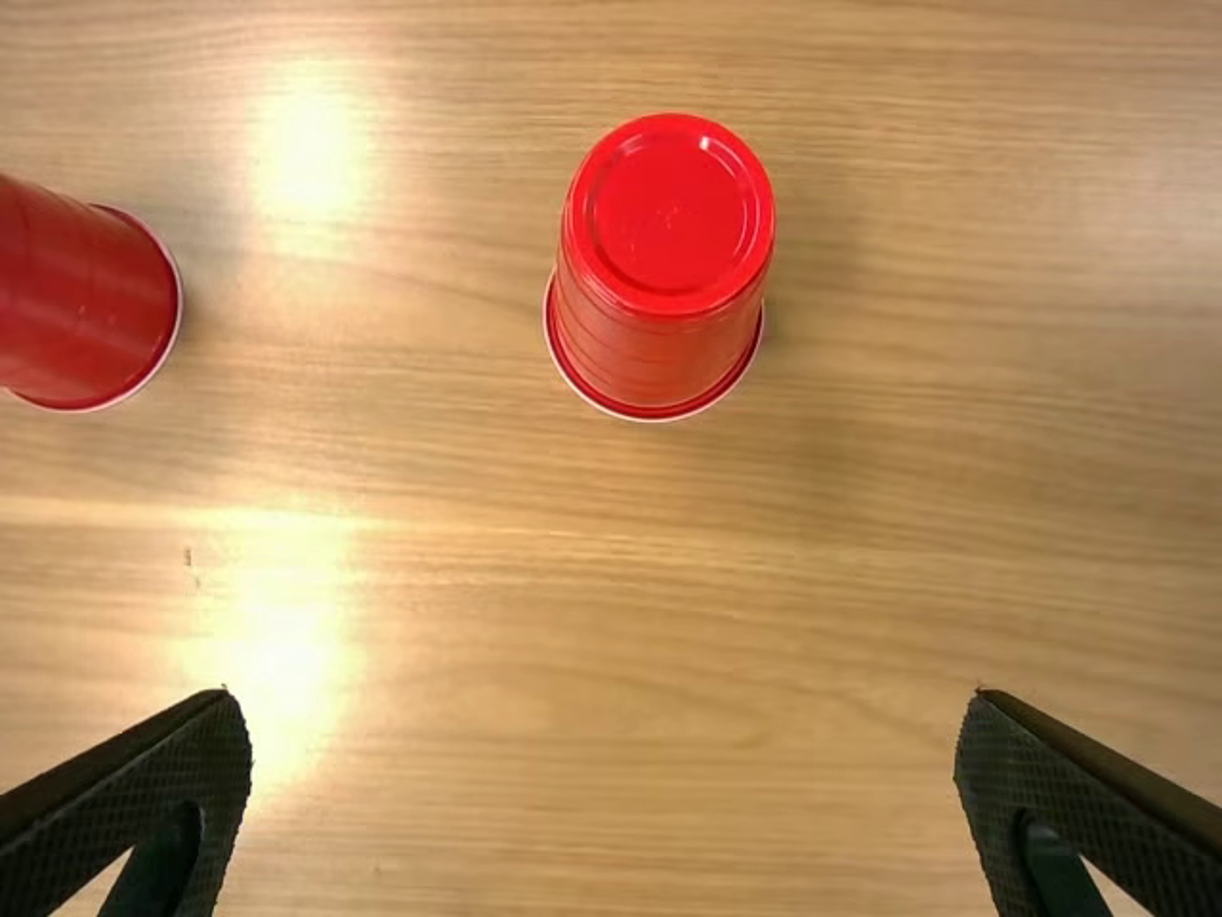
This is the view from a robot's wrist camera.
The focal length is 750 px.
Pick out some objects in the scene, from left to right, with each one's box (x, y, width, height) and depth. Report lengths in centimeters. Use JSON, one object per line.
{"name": "red plastic cup", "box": [0, 176, 183, 235], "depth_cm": 29.2}
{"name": "red plastic cup", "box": [544, 115, 231, 305], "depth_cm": 21.6}

